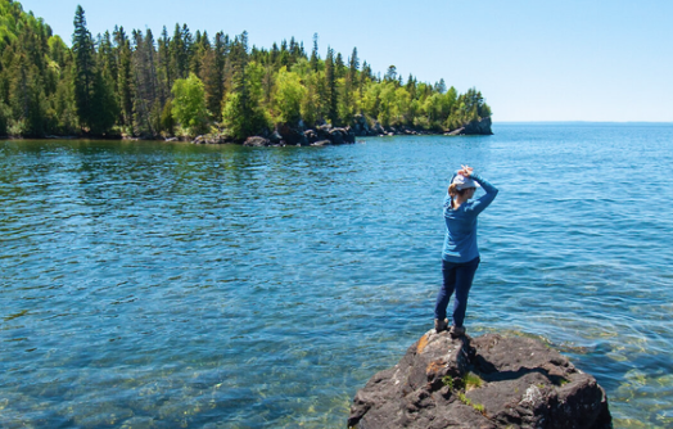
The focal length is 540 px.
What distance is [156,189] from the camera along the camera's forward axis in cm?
4087

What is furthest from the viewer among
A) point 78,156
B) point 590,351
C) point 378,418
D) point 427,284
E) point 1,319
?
point 78,156

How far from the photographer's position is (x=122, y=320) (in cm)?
1419

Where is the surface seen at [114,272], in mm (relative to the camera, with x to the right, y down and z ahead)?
(-7592, 2003, 18637)

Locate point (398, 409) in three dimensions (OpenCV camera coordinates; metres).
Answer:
(1.01, 3.14, 8.74)

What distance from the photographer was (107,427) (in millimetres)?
9304

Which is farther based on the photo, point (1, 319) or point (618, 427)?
point (1, 319)

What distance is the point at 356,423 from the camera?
9321mm

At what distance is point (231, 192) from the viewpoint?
132ft

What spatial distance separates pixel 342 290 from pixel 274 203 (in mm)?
18971

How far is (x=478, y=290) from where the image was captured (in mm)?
16437

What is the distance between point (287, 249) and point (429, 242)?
6192 millimetres

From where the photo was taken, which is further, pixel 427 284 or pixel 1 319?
pixel 427 284

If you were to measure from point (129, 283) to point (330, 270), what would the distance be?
666 cm

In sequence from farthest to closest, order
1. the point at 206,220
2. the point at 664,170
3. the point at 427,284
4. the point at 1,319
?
the point at 664,170, the point at 206,220, the point at 427,284, the point at 1,319

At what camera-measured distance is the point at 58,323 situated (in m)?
14.0

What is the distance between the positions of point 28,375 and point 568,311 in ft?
42.7

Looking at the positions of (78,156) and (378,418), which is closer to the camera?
(378,418)

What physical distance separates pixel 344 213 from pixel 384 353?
63.3 feet

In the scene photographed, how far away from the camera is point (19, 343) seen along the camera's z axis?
41.6 ft

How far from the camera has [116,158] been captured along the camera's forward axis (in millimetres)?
66570

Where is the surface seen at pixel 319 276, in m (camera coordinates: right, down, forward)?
(-0.58, 2.10, 18.24)

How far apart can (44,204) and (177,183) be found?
12876 mm
